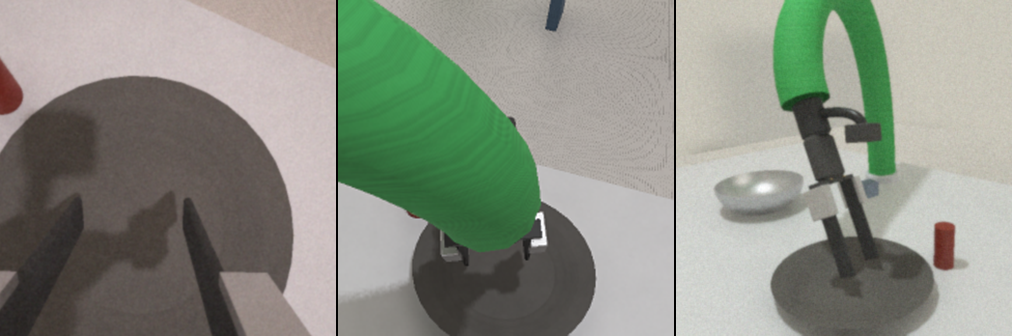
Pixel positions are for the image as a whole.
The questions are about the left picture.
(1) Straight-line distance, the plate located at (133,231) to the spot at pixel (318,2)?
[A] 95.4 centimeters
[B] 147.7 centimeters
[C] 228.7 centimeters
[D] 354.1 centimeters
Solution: B
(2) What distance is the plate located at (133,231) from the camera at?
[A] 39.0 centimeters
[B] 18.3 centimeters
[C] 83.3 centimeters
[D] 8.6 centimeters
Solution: B
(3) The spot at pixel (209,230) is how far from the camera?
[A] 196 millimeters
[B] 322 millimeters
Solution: A
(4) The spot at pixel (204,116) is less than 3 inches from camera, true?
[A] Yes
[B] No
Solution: B
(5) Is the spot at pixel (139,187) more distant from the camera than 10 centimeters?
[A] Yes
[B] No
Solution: A
